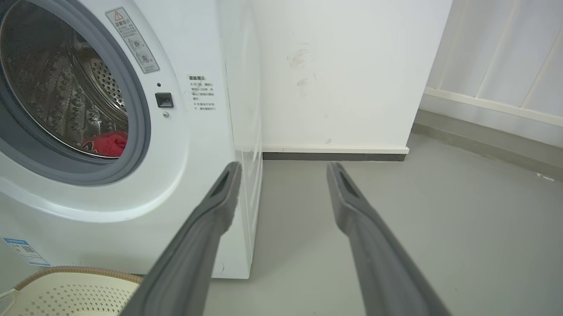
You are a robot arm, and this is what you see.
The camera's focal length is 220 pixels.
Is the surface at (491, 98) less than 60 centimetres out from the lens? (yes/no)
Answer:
No
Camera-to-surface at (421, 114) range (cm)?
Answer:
142.3 centimetres
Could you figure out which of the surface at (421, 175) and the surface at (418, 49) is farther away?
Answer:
The surface at (421, 175)
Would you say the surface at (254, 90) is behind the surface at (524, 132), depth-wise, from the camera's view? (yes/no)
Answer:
No
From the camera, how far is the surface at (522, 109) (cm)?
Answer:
113.4 centimetres
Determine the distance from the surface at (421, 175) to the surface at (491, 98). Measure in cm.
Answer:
77.1 centimetres
